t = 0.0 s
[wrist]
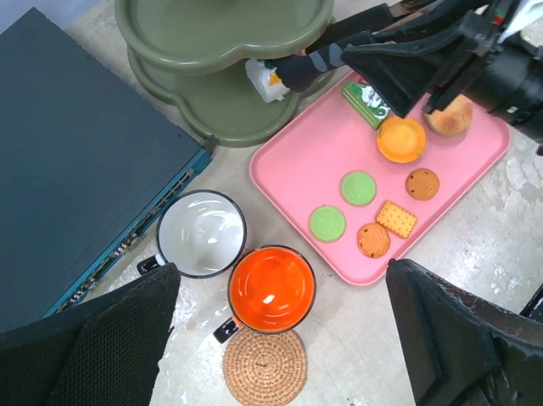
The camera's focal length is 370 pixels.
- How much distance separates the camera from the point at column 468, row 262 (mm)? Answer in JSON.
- {"answer_mm": 439}
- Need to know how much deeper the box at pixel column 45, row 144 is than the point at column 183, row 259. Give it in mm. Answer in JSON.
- {"answer_mm": 80}
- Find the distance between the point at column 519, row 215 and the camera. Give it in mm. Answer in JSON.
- {"answer_mm": 447}
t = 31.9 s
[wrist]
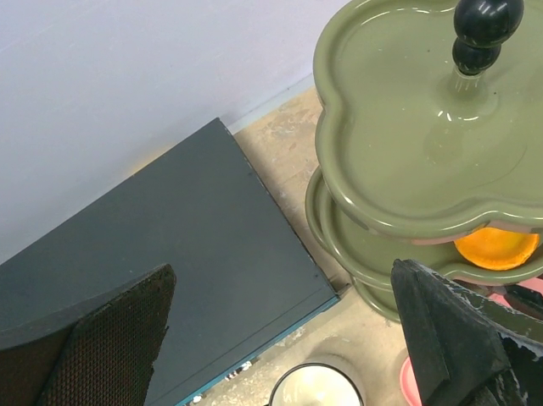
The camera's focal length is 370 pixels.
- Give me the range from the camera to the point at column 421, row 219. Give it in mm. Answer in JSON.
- {"answer_mm": 198}
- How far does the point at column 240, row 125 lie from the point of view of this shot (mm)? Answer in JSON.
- {"answer_mm": 549}
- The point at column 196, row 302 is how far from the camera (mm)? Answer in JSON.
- {"answer_mm": 439}
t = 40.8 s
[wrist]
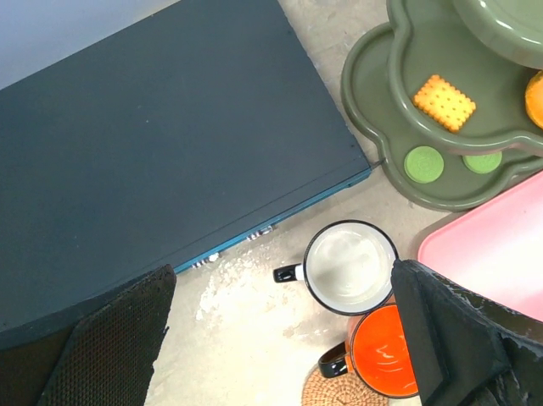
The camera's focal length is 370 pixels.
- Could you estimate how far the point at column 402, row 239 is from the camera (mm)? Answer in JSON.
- {"answer_mm": 418}
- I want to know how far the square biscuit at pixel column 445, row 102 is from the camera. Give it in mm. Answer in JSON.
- {"answer_mm": 291}
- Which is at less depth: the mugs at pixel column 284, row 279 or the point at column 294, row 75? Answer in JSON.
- {"answer": "mugs at pixel column 284, row 279"}
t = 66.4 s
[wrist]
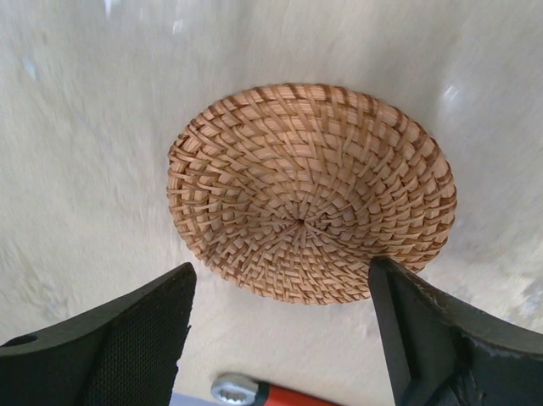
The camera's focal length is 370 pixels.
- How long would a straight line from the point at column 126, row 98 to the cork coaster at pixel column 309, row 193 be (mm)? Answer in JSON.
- {"answer_mm": 67}
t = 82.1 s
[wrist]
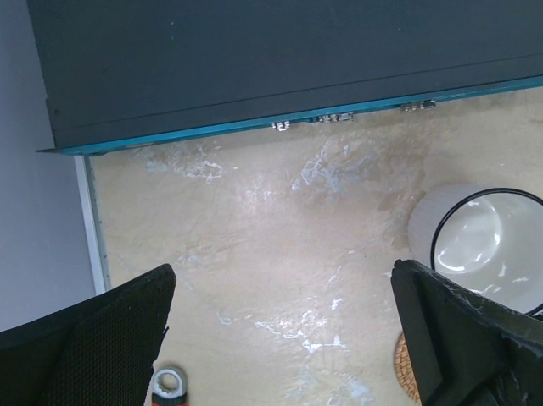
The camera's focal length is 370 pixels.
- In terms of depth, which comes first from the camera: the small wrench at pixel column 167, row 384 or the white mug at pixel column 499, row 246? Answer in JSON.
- {"answer": "white mug"}
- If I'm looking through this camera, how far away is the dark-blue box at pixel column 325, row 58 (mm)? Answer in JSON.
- {"answer_mm": 275}
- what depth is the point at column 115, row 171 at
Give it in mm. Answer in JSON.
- {"answer_mm": 356}
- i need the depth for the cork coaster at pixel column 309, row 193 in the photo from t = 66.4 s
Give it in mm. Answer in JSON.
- {"answer_mm": 127}
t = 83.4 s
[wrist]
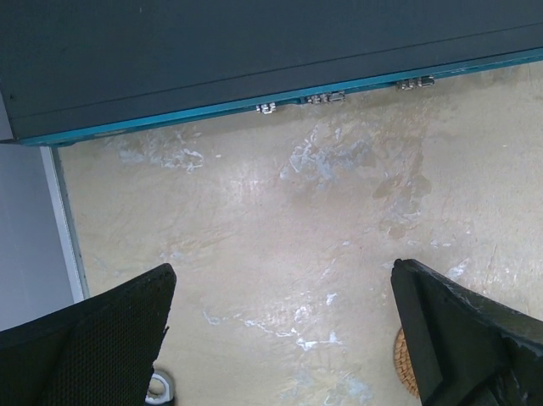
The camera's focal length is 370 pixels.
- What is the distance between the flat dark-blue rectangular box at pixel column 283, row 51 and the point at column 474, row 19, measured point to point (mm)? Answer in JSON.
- {"answer_mm": 131}
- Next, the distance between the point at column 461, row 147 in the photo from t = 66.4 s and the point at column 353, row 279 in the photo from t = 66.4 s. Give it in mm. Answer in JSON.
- {"answer_mm": 70}
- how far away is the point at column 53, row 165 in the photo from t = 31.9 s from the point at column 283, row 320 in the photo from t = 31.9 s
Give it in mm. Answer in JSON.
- {"answer_mm": 349}
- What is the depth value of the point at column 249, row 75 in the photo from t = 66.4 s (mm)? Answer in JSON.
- {"answer_mm": 109}
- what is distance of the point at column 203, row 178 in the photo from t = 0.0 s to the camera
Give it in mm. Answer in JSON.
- {"answer_mm": 478}
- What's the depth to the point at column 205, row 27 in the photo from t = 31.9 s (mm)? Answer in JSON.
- {"answer_mm": 426}
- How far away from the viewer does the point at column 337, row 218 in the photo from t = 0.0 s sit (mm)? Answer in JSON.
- {"answer_mm": 451}
